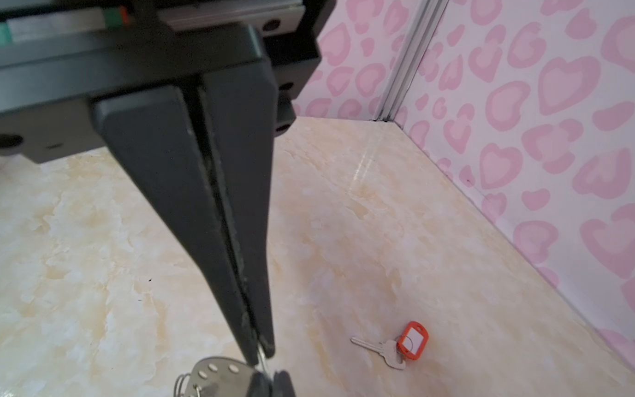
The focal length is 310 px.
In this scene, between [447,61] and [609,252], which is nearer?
[609,252]

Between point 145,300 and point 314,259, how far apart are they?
0.189 meters

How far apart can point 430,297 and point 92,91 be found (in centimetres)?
38.8

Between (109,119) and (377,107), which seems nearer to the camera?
(109,119)

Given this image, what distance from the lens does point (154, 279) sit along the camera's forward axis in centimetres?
28.5

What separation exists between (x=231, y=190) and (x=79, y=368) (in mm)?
245

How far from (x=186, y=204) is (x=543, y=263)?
1.846ft

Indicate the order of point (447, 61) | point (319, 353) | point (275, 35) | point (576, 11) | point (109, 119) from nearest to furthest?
point (109, 119) → point (275, 35) → point (319, 353) → point (576, 11) → point (447, 61)

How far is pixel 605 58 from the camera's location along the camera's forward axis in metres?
0.456

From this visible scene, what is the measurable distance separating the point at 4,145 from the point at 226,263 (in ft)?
0.200

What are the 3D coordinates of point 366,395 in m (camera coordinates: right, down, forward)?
(0.041, 0.161, 0.272)

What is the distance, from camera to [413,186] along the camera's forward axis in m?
0.560

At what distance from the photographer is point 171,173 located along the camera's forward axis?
7.2 centimetres

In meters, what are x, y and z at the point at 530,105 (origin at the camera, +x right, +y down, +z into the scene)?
(0.312, -0.129, 0.529)

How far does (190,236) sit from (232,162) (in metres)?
0.021

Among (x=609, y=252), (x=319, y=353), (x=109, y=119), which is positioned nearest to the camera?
(x=109, y=119)

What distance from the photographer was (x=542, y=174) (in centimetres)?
51.2

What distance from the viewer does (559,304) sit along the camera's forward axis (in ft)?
1.444

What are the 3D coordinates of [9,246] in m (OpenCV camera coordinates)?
(-0.304, 0.044, 0.261)

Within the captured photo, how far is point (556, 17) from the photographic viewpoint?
0.507m

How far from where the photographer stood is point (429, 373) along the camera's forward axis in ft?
1.012

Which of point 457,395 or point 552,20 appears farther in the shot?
point 552,20

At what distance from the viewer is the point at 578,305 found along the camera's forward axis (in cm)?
46.1
